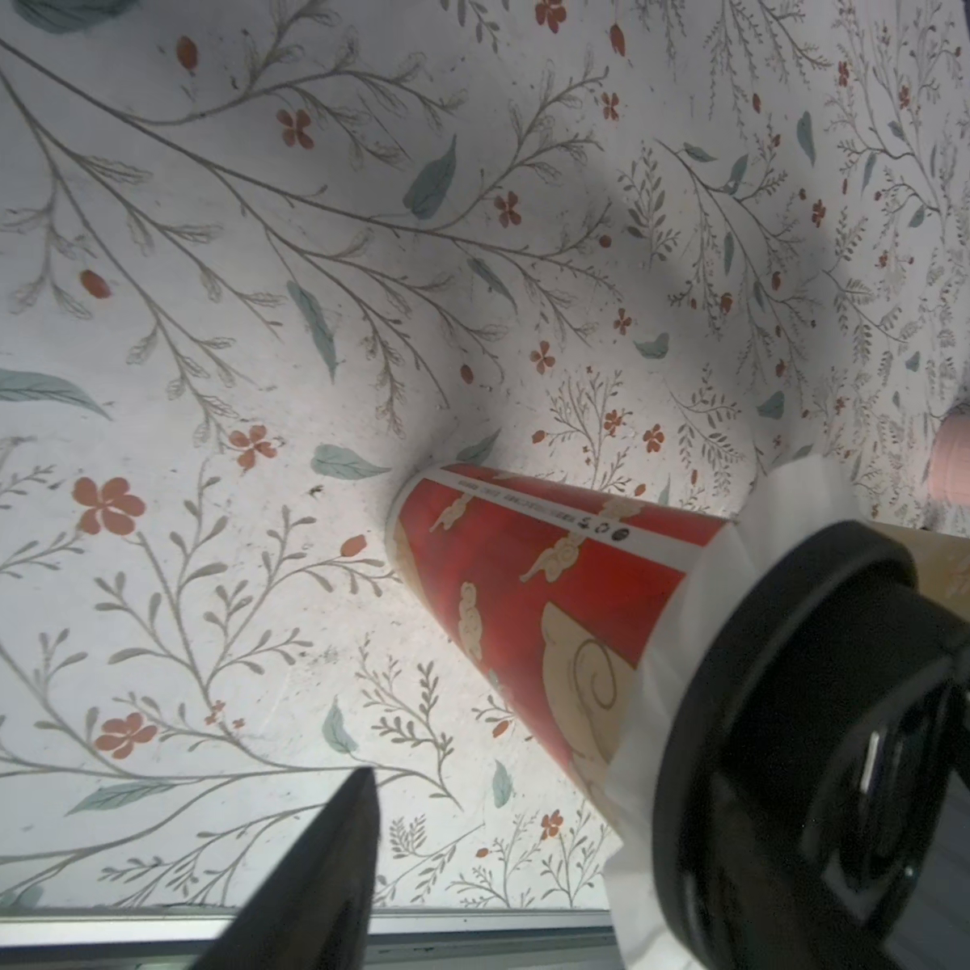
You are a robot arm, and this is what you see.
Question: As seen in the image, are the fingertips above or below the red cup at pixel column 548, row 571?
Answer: below

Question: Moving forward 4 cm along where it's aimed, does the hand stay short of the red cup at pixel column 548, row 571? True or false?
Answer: true

